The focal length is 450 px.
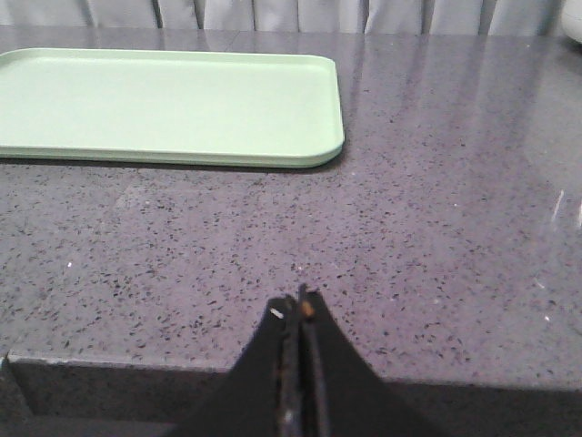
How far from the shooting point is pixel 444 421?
0.17 meters

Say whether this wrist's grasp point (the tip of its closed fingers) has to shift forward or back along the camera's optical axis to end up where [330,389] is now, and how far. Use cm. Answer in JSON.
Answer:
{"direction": "back", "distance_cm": 4.4}

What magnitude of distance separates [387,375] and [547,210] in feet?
0.54

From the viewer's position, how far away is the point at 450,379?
17.0 centimetres

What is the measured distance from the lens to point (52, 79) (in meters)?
0.46

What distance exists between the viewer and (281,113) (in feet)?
1.29

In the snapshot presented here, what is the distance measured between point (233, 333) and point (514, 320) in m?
0.12

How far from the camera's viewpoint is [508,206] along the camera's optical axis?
0.27 m

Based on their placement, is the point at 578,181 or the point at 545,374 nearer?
the point at 545,374

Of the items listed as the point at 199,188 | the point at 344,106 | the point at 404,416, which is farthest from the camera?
the point at 344,106

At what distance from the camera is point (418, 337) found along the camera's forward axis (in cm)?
18.6

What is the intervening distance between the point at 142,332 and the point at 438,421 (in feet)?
0.41

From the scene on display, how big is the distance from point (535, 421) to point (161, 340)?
14.9 centimetres

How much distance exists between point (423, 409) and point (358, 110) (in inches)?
11.32

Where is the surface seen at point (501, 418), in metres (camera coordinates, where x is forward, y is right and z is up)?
(0.173, 0.082, -0.081)

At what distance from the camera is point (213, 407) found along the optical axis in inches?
2.69

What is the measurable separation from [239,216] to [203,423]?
0.20 meters

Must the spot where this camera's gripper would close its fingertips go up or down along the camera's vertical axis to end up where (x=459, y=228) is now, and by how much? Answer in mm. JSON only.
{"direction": "up", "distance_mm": 20}

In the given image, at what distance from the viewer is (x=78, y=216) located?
0.852ft

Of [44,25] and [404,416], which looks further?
[44,25]

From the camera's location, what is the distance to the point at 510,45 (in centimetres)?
63.0

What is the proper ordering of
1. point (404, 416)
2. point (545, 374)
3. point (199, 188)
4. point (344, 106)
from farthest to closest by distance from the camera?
point (344, 106) > point (199, 188) > point (545, 374) > point (404, 416)

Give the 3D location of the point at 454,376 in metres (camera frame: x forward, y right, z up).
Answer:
(0.171, 0.063, -0.064)

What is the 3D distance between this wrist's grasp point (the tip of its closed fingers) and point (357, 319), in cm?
8.4

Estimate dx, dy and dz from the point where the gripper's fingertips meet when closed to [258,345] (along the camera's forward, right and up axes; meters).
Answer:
(-0.029, -0.009, 0.005)

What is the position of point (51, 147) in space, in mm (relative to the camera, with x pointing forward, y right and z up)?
(303, -159, 40)
